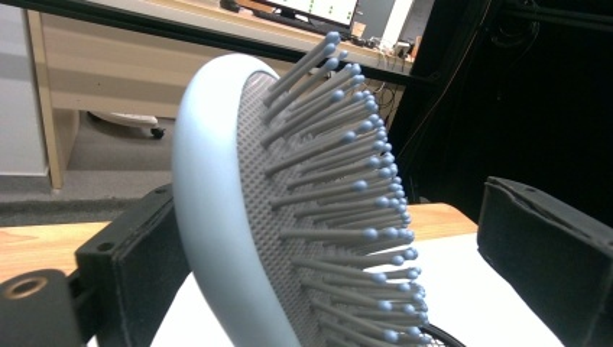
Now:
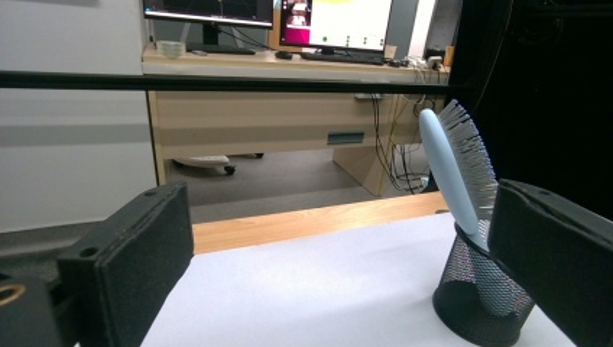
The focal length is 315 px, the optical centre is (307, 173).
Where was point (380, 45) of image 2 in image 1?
[347, 19]
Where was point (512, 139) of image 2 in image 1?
[465, 146]
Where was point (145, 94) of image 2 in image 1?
[22, 15]
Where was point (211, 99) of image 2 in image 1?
[125, 41]
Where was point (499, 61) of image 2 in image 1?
[468, 59]
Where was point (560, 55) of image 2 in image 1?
[529, 64]
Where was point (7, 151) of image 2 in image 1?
out of view
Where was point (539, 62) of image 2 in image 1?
[507, 68]
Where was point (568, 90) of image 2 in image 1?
[530, 103]
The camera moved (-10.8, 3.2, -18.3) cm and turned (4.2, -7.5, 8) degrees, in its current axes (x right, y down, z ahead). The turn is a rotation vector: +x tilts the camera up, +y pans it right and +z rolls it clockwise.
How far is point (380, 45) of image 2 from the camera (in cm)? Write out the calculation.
In image 1: (347, 19)
Lens distortion: small
With the camera's turn undone = (347, 19) rotated by (-4.2, 7.5, -8) degrees = (367, 37)
Shift in x = 367 - 380 = -13 px
Pixels from centre = 367 - 307 = 60 px
Depth = (focal length * move right - pixels from centre * move ahead) / shift = (315 * (-10.8) - 60 * (-18.3)) / (-13) = (-3402 - (-1098)) / (-13) = -2304 / (-13) = 177.2 cm
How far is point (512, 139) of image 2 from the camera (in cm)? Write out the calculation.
In image 1: (465, 146)
Lens distortion: small
With the camera's turn undone = (465, 146) rotated by (-4.2, 7.5, -8) degrees = (515, 142)
Shift in x = 515 - 512 = 3 px, too small to triangulate
Depth ~ 149.1 cm
